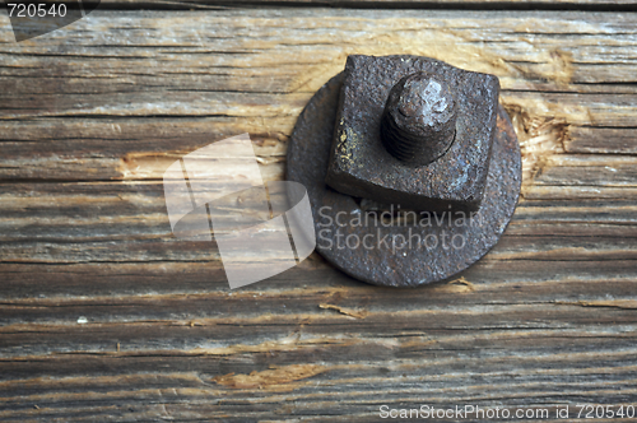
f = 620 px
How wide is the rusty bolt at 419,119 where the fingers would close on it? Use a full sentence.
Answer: For the rusty bolt at 419,119, the width is 0.8 in.
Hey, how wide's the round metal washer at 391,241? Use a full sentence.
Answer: For the round metal washer at 391,241, the width is 3.0 in.
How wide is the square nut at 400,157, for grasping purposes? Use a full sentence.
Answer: Measured across, the square nut at 400,157 comes to 1.8 in.
